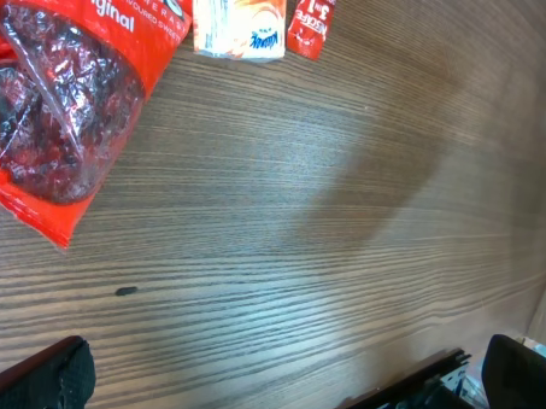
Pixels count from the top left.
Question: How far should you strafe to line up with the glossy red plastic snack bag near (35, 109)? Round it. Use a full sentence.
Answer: Compared with the fingertips, the glossy red plastic snack bag near (35, 109) sits off to the side by 0.10 m left.

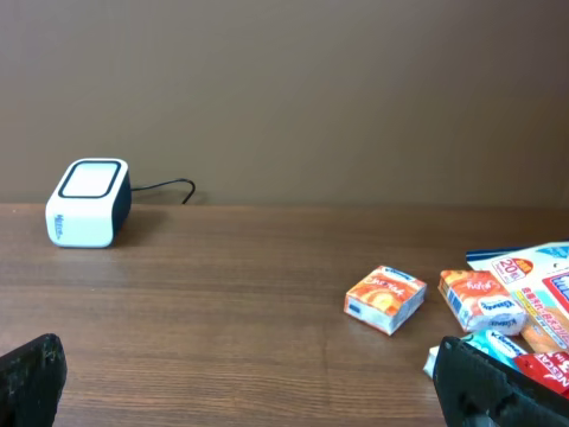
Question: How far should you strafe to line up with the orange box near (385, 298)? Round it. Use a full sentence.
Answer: Compared with the fingertips, the orange box near (385, 298) sits off to the side by 0.13 m right.

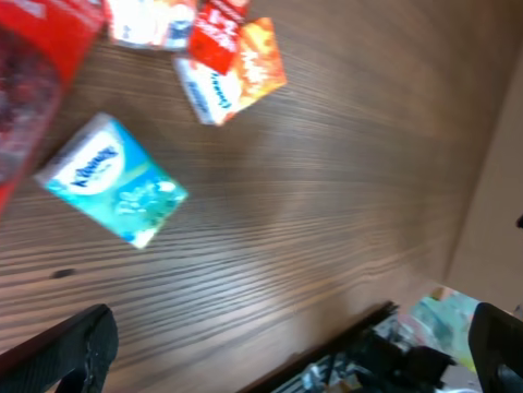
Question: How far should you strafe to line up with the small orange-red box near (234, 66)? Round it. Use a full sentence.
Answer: Compared with the fingertips, the small orange-red box near (234, 66) sits off to the side by 0.04 m left.

